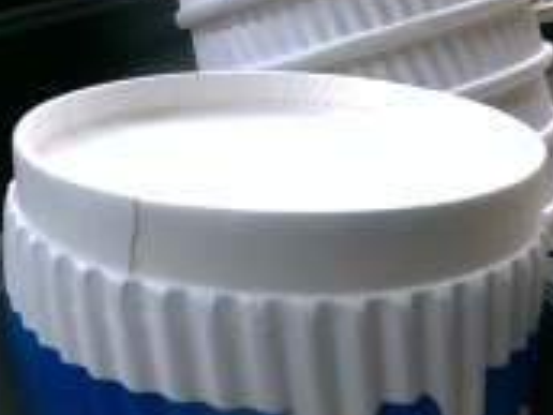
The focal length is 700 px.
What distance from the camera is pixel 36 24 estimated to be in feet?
4.088

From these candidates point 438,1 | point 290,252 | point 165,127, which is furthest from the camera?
point 438,1

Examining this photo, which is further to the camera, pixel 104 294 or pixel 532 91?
pixel 532 91

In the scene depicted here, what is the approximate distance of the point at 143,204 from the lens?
0.061 m

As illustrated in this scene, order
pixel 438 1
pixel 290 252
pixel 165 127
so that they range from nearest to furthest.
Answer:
pixel 290 252 → pixel 165 127 → pixel 438 1

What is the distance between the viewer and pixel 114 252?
0.206 ft

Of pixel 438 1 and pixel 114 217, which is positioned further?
pixel 438 1

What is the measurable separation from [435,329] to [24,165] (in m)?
0.043

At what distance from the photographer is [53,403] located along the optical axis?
6.9 cm

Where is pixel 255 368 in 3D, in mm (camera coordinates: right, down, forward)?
(-2, 14, 62)

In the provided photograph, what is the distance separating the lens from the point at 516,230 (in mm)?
72

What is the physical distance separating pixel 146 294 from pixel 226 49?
0.097m

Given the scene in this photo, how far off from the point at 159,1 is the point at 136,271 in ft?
4.656

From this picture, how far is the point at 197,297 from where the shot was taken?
0.061m

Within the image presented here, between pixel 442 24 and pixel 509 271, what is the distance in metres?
0.075

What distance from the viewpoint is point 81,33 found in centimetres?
129.8

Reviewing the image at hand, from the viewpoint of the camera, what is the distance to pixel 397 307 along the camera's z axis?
6.4cm

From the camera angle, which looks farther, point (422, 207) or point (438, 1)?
point (438, 1)

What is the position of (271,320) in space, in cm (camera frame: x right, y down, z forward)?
(-0.1, 1.0, 6.2)

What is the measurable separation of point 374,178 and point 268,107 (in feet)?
0.102

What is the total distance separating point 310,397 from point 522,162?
0.034 meters

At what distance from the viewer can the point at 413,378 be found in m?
0.066

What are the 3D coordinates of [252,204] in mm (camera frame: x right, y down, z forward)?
(-2, 0, 62)
